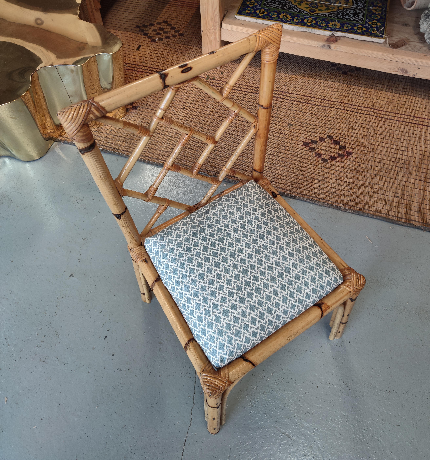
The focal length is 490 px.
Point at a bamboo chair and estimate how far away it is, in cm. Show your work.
Pixel: (129, 228)
Edge pixels: (162, 71), (256, 364)
Apparent size = √((256 - 162)² + (364 - 71)²) = 308 px
Real size ≈ 65.2 cm
Distance from the camera = focal length · real size / apparent size = 490 · 65.2 / 308 = 103.7 cm
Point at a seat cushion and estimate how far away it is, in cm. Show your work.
Pixel: (240, 270)
Edge pixels: (158, 273), (335, 266)
Apparent size = √((335 - 158)² + (273 - 266)²) = 177 px
Real size ≈ 39.2 cm
Distance from the camera = focal length · real size / apparent size = 490 · 39.2 / 177 = 108.5 cm
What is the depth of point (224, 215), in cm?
113.6
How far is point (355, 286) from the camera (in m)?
1.120
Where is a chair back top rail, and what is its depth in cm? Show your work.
Pixel: (177, 73)
Edge pixels: (100, 104), (261, 40)
Apparent size = √((261 - 100)² + (104 - 40)²) = 173 px
Real size ≈ 31.3 cm
Distance from the camera = focal length · real size / apparent size = 490 · 31.3 / 173 = 88.7 cm
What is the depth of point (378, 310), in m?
1.434
